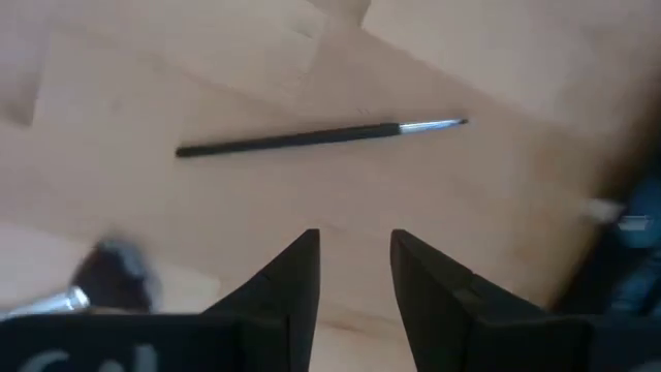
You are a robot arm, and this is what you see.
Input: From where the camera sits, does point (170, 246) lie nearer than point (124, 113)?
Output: no
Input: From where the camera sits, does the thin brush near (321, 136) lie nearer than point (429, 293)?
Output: no
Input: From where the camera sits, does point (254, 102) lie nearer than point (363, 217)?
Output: yes
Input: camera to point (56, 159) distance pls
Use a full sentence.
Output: Point (56, 159) lies at roughly 14.4 cm from the camera.
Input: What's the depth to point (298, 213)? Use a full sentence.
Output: The camera is separated from point (298, 213) by 17.0 cm.
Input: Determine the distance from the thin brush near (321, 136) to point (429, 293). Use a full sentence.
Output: Taking depth into account, the thin brush near (321, 136) and point (429, 293) are 9.7 cm apart.
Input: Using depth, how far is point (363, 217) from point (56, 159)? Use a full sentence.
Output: Going straight from point (363, 217) to point (56, 159) covers 14.4 cm.
